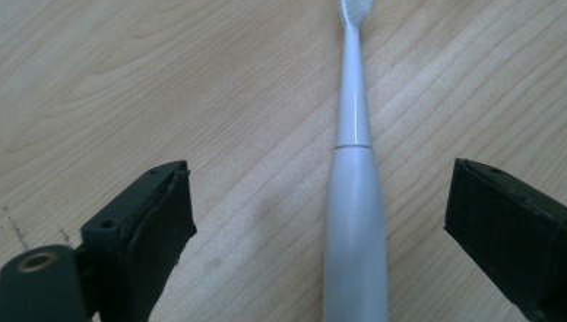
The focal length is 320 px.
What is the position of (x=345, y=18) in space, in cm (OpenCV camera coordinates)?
(2.8, -6.5, 14.4)

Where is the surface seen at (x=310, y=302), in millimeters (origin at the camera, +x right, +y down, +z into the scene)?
(12, 62, 140)

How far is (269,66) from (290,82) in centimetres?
1.4

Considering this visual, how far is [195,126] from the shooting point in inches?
6.37

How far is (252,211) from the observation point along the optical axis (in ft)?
0.494

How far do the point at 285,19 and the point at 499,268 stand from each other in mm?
142

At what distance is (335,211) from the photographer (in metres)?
0.128

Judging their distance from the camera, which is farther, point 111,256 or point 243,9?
point 243,9

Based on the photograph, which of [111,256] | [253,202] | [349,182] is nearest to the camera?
[111,256]

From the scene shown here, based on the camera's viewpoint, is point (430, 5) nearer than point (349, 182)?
No

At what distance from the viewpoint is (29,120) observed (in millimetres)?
177

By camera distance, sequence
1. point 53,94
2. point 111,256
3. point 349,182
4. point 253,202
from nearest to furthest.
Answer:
1. point 111,256
2. point 349,182
3. point 253,202
4. point 53,94

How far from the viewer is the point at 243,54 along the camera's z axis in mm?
165

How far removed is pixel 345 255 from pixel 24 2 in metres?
0.235

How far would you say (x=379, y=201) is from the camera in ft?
0.417

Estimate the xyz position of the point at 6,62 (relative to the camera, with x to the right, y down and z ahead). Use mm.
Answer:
(-163, -58, 186)

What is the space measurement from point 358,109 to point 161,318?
132 mm

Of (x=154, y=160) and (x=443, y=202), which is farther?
(x=154, y=160)

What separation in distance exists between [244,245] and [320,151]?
2.22 inches

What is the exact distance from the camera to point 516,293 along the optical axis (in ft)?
0.240

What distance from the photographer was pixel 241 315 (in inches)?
5.64

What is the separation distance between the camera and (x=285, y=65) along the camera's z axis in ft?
0.525

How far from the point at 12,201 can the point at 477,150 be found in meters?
0.236
